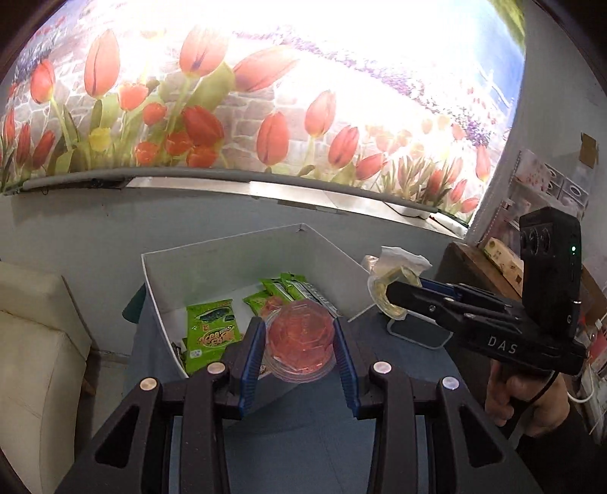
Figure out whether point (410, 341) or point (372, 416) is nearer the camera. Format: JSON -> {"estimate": "point (372, 416)"}
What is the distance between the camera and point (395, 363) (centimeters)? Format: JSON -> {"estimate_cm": 36.5}
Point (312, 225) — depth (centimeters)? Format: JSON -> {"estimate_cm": 53.2}
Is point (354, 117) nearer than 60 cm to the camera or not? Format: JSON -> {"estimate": true}
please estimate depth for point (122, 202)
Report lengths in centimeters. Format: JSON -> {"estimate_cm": 37.9}
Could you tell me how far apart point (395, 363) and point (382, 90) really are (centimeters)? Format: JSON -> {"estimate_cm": 52.8}
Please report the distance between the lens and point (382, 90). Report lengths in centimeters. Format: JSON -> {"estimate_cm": 35.5}
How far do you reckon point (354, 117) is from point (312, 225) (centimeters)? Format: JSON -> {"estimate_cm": 25.9}
